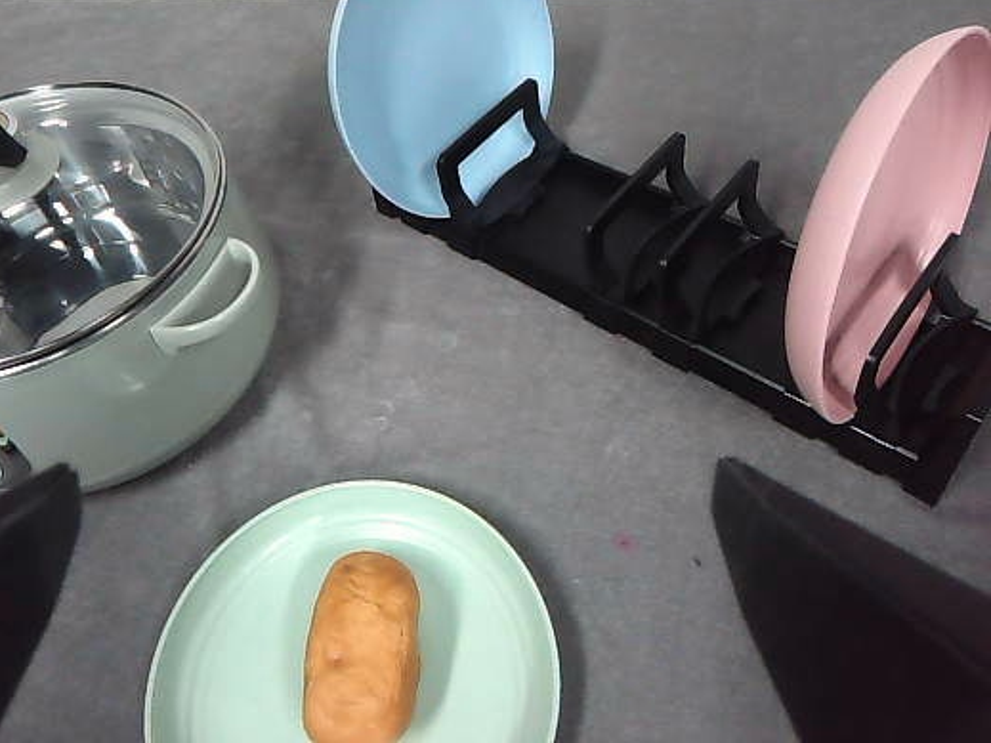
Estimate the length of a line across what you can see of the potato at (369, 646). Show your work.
Physical size ≈ 5.0 cm
Edge pixels: (308, 646), (417, 646)
Size in the image = 417 - 308 = 109 px
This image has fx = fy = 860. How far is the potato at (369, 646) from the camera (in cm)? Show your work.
Distance = focal length × physical size / size in the image = 860 × 5.0 / 109 = 39.4 cm
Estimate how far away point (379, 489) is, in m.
0.48
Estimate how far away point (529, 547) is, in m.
0.47
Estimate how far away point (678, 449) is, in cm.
49.0
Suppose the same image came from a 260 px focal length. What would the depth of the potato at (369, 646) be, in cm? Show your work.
Distance = focal length × physical size / size in the image = 260 × 5.0 / 109 = 11.9 cm
